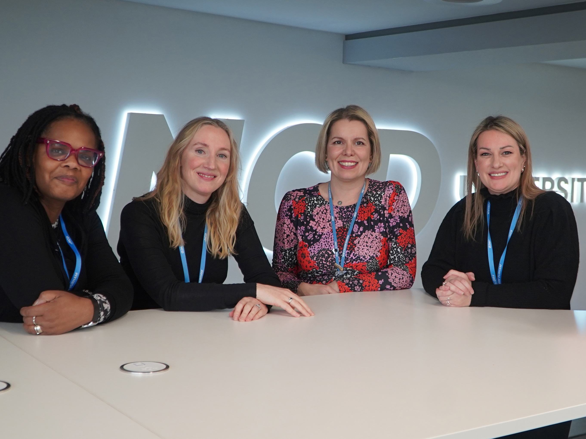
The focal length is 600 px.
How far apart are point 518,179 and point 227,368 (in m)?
1.80

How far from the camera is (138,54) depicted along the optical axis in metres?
4.95

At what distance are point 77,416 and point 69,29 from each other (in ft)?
13.3

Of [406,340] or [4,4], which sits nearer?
[406,340]

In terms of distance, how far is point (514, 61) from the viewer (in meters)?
5.31

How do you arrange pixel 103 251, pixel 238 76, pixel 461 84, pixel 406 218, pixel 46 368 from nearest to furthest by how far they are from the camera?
pixel 46 368 < pixel 103 251 < pixel 406 218 < pixel 238 76 < pixel 461 84

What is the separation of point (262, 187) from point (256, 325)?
3.65 metres

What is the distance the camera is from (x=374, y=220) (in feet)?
10.1

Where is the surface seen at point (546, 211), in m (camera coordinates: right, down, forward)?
(1.11, -0.03, 2.65)

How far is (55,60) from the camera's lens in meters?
4.57

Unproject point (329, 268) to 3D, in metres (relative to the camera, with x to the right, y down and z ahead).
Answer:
(0.18, 0.25, 3.05)

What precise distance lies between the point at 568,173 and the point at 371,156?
5.90 meters

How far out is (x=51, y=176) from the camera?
6.60 ft

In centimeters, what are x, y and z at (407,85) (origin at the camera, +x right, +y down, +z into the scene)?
(126, -146, 660)

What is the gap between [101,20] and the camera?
4749 mm

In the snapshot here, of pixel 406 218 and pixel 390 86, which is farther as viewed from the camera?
pixel 390 86

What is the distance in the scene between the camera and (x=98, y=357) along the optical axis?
1648 mm

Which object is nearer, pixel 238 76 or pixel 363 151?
pixel 363 151

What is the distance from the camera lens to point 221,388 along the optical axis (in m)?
1.42

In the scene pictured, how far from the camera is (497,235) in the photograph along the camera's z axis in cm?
276

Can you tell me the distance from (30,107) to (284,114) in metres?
2.28

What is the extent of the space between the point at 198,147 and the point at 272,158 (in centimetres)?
311

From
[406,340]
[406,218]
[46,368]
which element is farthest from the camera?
[406,218]
